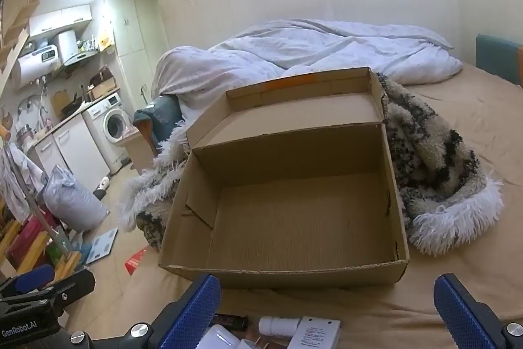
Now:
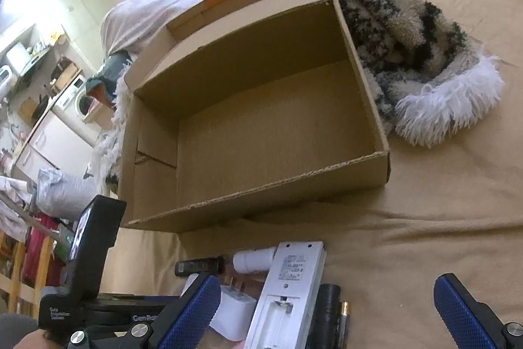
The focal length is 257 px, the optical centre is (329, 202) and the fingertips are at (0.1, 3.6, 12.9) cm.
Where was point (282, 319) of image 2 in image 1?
out of view
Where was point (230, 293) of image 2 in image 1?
[253, 348]
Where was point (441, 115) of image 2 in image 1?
[449, 232]
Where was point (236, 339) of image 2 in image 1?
out of view
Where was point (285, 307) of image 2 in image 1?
out of view
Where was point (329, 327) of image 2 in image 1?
out of view
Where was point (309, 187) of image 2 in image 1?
[335, 278]
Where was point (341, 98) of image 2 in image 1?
[370, 206]
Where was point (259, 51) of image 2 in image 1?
[311, 150]
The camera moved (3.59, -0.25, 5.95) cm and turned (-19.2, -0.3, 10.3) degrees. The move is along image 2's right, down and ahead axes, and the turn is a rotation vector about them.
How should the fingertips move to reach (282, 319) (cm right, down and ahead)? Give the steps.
Same point in image 1: out of view, so can't triangulate
Depth ≈ 18.9 cm
Right of the camera ≈ -3.8 cm
Down from the camera ≈ 9.4 cm
Offset = (right, down, depth) - fingertips = (-3.8, 9.4, 18.9) - (0.1, 3.6, 12.9) = (-3.9, 5.8, 6.0) cm
Between the fingers? no
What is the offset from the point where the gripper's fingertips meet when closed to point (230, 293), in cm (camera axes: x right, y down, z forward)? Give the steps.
Same point in image 1: (253, 348)
Lens distortion: too large to triangulate
Depth ≈ 21.9 cm
Right of the camera ≈ -9.4 cm
Down from the camera ≈ 8.6 cm
Offset = (right, down, depth) - fingertips = (-9.4, 8.6, 21.9) - (0.1, 3.6, 12.9) = (-9.5, 5.0, 9.0) cm
Between the fingers? no
